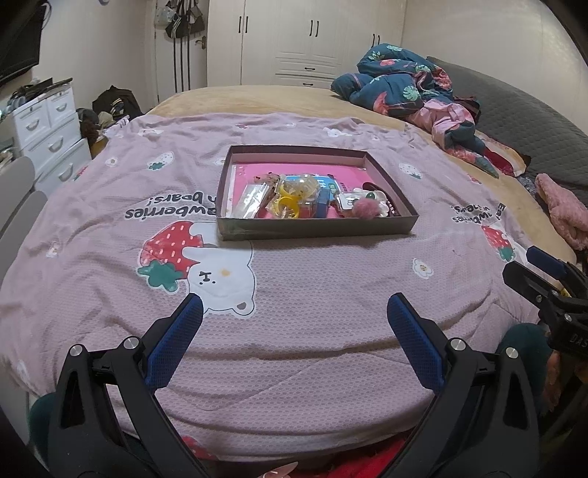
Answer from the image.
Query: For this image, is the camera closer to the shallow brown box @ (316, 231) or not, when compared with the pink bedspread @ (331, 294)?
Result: no
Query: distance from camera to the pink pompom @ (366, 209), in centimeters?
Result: approx. 29.1 centimeters
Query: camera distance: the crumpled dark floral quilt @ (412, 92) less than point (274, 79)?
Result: yes
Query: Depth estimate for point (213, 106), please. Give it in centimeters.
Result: approx. 84.9 centimeters
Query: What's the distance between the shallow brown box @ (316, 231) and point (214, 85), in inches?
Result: approx. 104.1 inches
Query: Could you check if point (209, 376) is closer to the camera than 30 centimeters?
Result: yes
